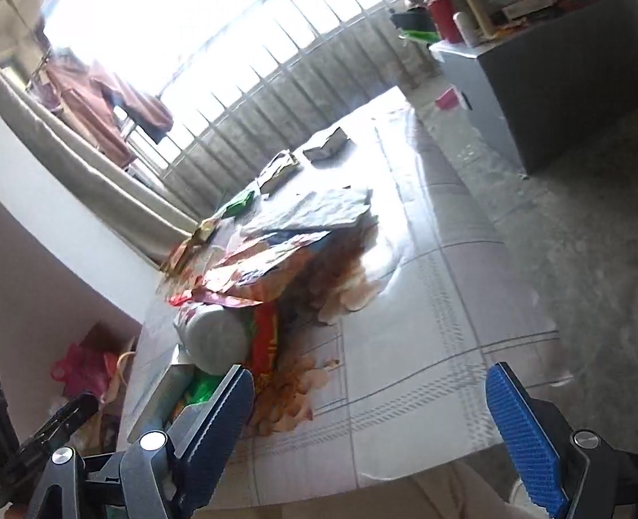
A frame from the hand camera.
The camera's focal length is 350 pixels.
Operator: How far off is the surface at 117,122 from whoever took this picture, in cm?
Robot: 183.2 cm
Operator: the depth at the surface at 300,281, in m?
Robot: 0.363 m
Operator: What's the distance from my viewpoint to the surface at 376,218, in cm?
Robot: 34.1 cm
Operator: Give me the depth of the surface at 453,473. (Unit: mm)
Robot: 234 mm
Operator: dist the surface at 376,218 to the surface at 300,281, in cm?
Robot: 10.2 cm
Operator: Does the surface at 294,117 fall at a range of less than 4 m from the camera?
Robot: Yes
